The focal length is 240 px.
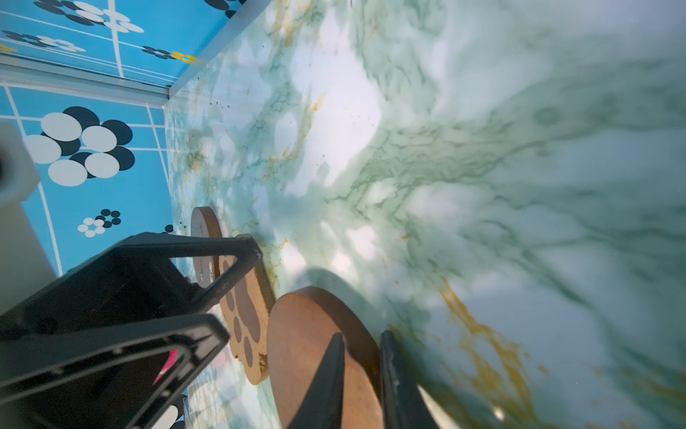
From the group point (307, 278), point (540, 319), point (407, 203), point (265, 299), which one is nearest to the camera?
point (540, 319)

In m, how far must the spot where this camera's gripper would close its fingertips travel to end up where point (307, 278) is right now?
0.050

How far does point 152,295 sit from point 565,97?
0.723 ft

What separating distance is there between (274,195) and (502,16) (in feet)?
0.451

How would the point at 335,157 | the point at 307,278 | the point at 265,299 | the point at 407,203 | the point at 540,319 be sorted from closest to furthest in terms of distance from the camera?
the point at 540,319 < the point at 407,203 < the point at 335,157 < the point at 307,278 < the point at 265,299

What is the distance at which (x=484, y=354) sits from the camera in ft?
0.231

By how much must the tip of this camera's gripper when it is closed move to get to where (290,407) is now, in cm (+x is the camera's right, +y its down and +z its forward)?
(-3.7, 5.3, 3.9)

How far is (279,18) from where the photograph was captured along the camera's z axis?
13.7 centimetres

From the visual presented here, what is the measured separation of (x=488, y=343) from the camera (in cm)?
6.9

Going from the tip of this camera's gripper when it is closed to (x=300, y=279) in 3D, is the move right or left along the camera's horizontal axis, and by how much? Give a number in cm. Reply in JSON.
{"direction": "left", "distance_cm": 3.3}

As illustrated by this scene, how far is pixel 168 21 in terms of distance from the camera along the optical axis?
277 mm

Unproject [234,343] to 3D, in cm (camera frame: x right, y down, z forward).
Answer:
(-11.6, 11.9, 22.8)

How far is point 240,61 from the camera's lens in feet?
0.597

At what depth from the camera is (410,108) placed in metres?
0.082

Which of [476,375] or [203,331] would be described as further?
[203,331]

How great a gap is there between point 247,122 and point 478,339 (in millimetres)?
188

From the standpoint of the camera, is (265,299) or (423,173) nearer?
(423,173)

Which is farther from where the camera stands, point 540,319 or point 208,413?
point 208,413

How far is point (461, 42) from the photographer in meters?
0.069

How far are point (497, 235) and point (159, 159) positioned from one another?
0.685 meters

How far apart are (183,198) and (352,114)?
39.9 cm

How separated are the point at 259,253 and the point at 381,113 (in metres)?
0.136

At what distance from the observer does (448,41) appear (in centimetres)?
7.1

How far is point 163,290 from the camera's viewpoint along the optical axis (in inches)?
6.10

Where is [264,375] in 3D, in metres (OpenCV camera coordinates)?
(-0.071, 0.119, 0.185)

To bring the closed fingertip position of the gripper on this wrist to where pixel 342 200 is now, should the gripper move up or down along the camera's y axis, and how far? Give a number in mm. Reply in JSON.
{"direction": "up", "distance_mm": 55}

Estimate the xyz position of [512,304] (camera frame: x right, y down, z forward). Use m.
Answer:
(0.042, 0.024, 0.064)
